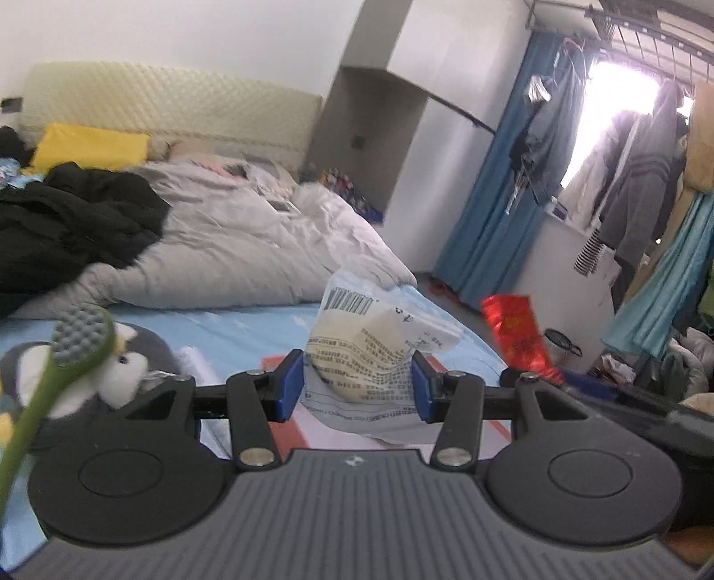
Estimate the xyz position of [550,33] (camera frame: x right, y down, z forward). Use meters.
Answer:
(1.363, -1.741, 1.563)

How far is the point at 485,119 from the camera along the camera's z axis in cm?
201.8

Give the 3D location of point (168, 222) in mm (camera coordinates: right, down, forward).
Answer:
(-519, -159, 811)

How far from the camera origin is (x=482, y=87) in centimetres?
183.9

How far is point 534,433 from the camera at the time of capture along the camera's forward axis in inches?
2.46

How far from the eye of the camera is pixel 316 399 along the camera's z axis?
144 mm

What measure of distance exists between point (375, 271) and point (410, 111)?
1.292 m

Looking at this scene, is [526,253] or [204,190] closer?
[204,190]

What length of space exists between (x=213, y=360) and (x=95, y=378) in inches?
9.72

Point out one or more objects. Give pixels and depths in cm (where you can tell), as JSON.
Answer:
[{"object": "rumpled grey duvet", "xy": [250, 250], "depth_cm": 76.2}, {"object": "grey-and-white penguin plush", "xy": [130, 362], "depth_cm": 38.4}, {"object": "white printed plastic packet", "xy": [379, 353], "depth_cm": 15.1}, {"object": "green long-handled brush", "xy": [67, 353]}]

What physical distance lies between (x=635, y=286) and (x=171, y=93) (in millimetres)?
2308

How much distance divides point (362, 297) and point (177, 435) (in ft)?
0.366

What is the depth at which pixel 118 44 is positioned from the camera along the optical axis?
108.0 cm

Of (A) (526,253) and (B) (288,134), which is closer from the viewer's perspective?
(B) (288,134)

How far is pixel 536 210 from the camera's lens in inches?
79.41

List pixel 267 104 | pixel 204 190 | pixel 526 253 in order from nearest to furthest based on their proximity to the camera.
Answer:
pixel 204 190 < pixel 267 104 < pixel 526 253

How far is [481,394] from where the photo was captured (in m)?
0.089

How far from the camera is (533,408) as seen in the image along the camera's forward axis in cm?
7.6
